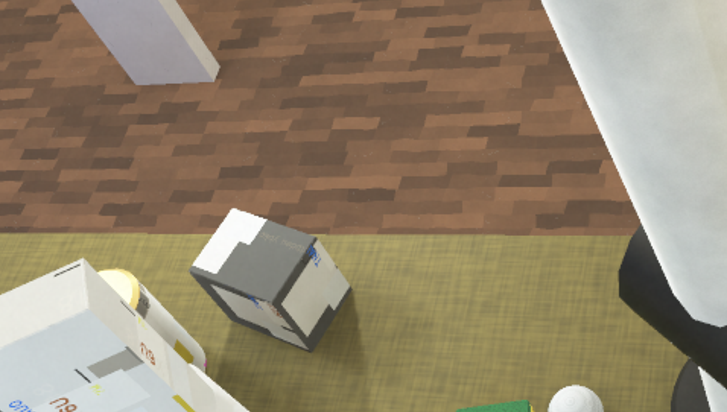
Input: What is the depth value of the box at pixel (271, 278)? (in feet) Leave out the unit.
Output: 3.1
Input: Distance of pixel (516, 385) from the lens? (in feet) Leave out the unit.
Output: 3.0
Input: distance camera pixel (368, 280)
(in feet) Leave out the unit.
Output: 3.3
